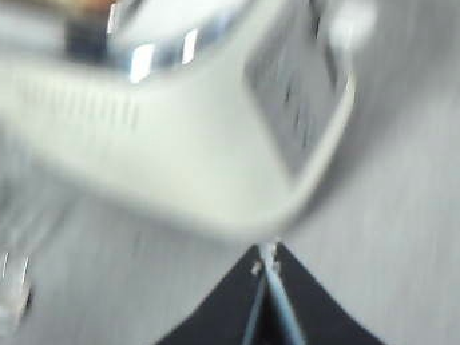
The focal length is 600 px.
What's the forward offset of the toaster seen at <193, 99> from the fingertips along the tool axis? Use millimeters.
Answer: About 156 millimeters
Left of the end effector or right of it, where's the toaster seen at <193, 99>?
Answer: Left
